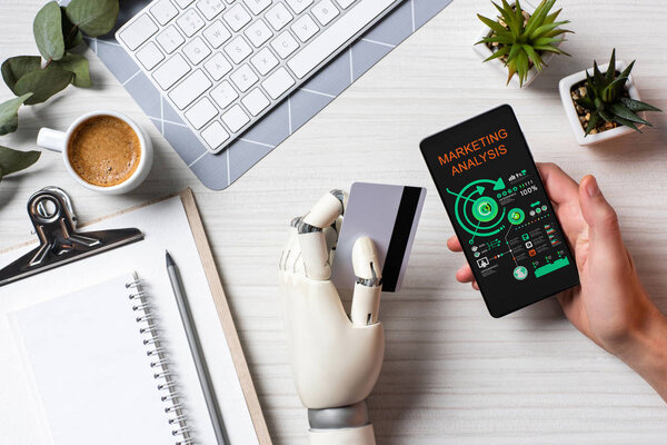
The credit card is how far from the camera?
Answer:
Around 0.596 m.
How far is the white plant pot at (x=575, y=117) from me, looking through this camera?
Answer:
About 0.618 m from the camera.
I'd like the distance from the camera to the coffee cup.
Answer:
The camera is 0.619 m from the coffee cup.
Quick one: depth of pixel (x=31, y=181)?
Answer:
0.648 m from the camera.
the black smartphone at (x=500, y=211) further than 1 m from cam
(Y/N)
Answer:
N.
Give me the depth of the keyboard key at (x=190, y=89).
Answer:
Approximately 0.637 m.
